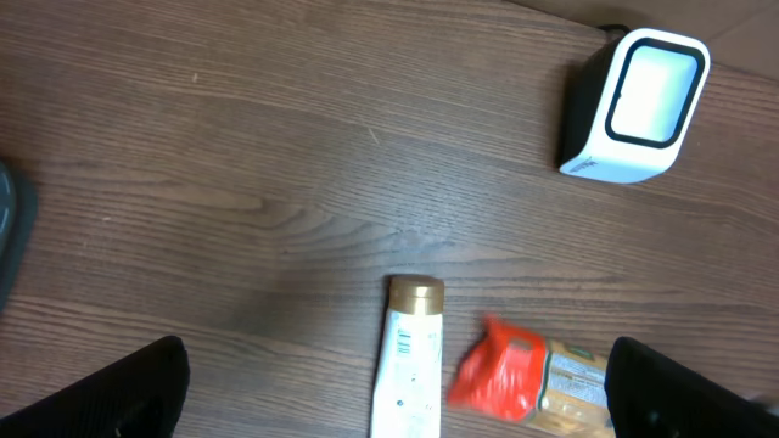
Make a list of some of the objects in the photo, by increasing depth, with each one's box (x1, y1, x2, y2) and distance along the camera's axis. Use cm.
1. white and black speaker: [560, 28, 711, 184], 34.1 cm
2. white tube with gold cap: [370, 275, 444, 438], 34.7 cm

